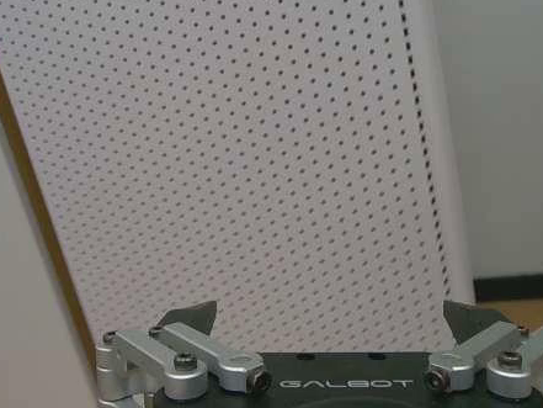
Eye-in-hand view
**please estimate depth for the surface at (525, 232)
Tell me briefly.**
The surface at (525, 232) sits about 1.002 meters away.

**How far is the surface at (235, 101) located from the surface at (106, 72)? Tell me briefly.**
Roughly 0.180 meters.

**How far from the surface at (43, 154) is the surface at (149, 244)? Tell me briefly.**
That's roughly 0.200 meters.

